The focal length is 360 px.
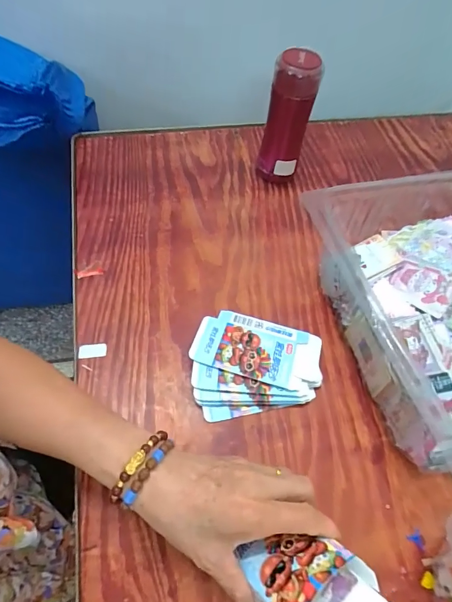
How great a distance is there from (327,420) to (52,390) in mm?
291

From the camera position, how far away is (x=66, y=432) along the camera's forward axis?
0.940ft

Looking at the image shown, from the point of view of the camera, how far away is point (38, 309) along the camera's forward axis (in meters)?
1.172

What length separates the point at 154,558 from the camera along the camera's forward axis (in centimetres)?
33.3

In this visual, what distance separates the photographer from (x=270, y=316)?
18.82 inches

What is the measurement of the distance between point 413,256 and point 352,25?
0.496 meters

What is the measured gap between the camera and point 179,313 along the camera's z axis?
47.8 centimetres

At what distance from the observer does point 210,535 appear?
256 mm

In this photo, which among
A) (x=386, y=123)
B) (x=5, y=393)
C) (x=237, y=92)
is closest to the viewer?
(x=5, y=393)

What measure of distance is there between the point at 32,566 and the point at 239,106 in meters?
0.998

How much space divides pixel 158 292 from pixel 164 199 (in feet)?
0.607

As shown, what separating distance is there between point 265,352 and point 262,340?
0.016 meters

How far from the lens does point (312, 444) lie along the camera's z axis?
1.299 feet

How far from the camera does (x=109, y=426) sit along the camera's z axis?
0.290 metres

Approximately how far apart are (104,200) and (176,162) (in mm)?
150

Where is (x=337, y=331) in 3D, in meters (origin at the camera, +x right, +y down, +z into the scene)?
(0.146, 0.040, 0.474)

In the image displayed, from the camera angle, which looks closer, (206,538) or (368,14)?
(206,538)

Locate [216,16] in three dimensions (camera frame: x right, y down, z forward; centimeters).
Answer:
(-1.4, -41.1, 52.2)

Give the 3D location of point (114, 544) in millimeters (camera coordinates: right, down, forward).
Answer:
(-104, 227, 336)

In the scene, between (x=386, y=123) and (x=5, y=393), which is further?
(x=386, y=123)

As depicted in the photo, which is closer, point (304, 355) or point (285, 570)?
point (285, 570)

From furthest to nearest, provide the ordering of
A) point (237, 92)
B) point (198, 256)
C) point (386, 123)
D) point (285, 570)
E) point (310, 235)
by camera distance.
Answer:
1. point (237, 92)
2. point (386, 123)
3. point (310, 235)
4. point (198, 256)
5. point (285, 570)

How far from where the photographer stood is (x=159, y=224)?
565 millimetres
